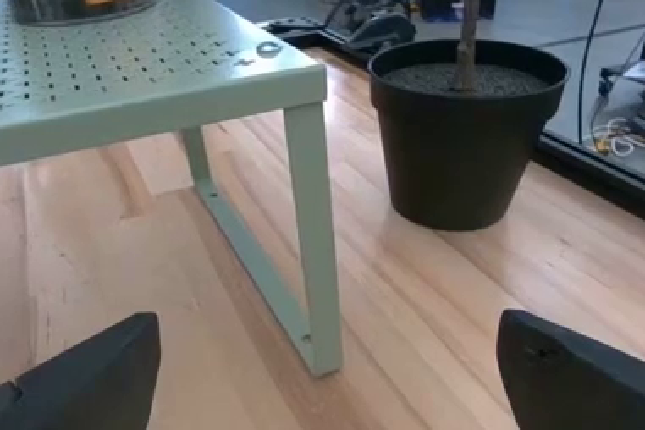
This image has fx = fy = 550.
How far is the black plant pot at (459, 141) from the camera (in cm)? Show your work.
Real size ≈ 9.2 cm
Edge pixels: (381, 134), (539, 134)
Apparent size = 539 - 381 = 158 px
Depth = focal length · real size / apparent size = 550 · 9.2 / 158 = 32.0 cm
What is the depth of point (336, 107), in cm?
56.3
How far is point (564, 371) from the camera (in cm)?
8.6
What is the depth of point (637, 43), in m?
3.25
